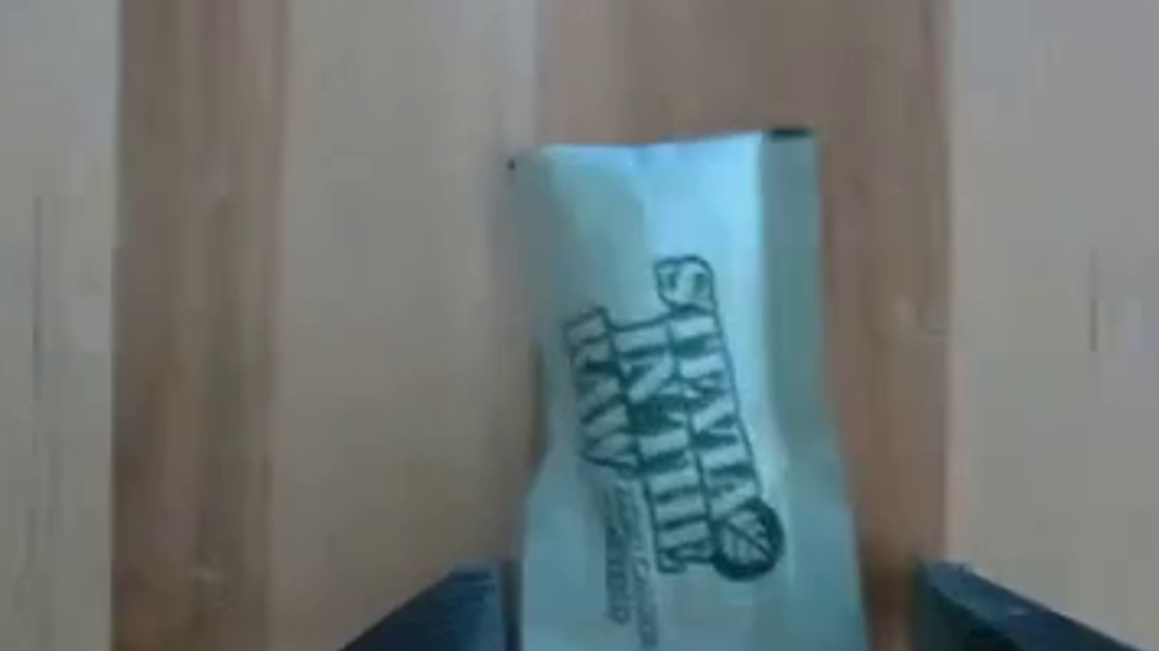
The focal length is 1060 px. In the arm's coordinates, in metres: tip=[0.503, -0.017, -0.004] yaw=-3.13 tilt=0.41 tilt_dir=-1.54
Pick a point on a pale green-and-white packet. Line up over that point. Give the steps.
Pale green-and-white packet: pixel (688, 450)
Spot straight below the gripper: (722, 599)
Gap right in the image ≈ -0.004 m
Gap up in the image ≈ 0.015 m
Image right, in the arm's axes = (cos(yaw), sin(yaw)) = (cos(-3.13), sin(-3.13)) = (-1.000, -0.012)
Image up, in the arm's axes = (-sin(yaw), cos(yaw)) = (0.012, -1.000)
Move = gap right × image right + gap up × image up = -0.004 × (-1.000, -0.012) + 0.015 × (0.012, -1.000) = (0.004, -0.015) m
New position = tip + move = (0.503, -0.017) + (0.004, -0.015) = (0.507, -0.032) m
Distance to move = √(0.004² + (-0.015)²) = 0.016 m
Lined up already (within 0.02 m)? 0.016 < 0.02, so yes
